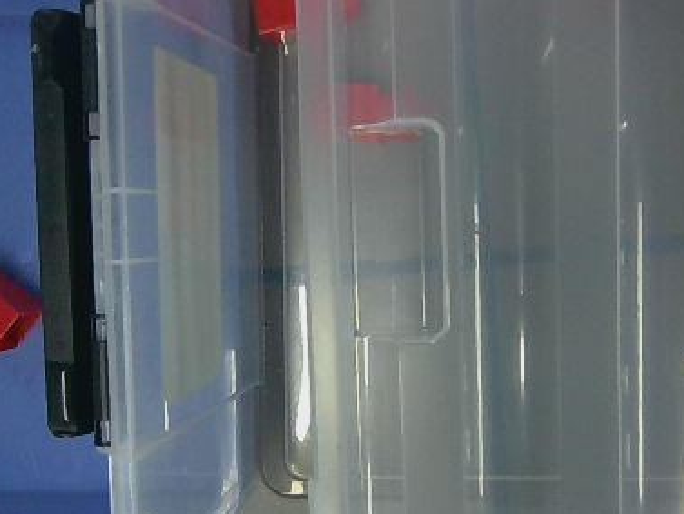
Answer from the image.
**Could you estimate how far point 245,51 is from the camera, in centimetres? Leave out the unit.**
46.7

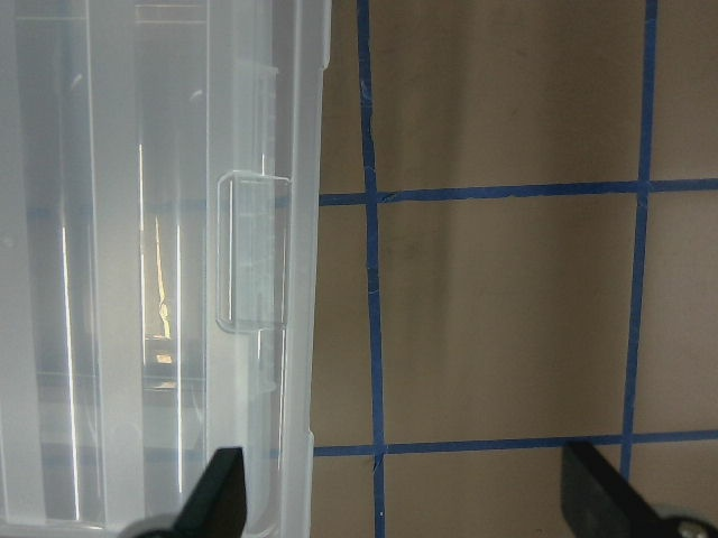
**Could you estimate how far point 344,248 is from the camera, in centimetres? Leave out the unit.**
46.3

